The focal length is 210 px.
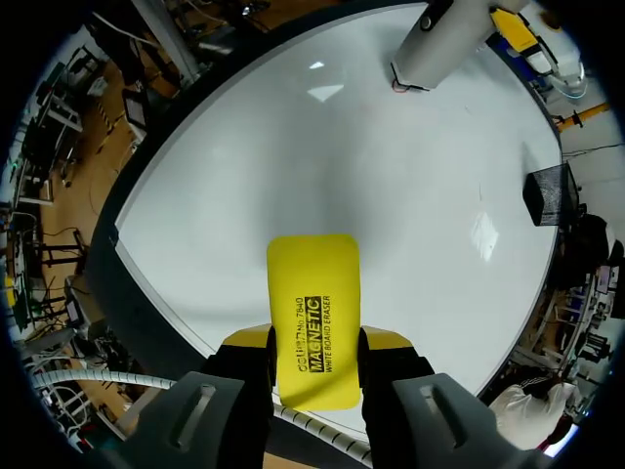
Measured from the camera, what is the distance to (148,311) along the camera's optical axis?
0.552ft

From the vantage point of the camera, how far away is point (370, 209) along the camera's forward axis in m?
0.182

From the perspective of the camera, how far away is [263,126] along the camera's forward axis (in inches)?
6.93

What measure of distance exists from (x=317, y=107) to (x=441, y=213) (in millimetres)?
168

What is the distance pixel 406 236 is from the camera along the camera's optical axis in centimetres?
18.4

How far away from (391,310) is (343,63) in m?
0.284

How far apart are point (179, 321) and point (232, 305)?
0.241 ft

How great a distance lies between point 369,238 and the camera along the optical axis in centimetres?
18.2

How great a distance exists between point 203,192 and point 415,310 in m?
0.240

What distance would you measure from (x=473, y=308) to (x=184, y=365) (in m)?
0.356

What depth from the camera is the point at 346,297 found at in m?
0.097

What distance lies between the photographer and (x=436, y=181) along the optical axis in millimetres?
186

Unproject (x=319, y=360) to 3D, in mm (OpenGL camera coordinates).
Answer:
(1, -59, -89)

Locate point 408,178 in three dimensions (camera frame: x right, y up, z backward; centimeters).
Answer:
(9.1, 6.0, -18.4)

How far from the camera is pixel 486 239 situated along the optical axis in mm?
191

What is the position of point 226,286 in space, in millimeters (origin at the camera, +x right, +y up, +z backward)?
(-85, -44, -174)

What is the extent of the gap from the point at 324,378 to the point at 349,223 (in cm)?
12.9

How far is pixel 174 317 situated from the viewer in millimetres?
170

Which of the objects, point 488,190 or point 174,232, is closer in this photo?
point 174,232
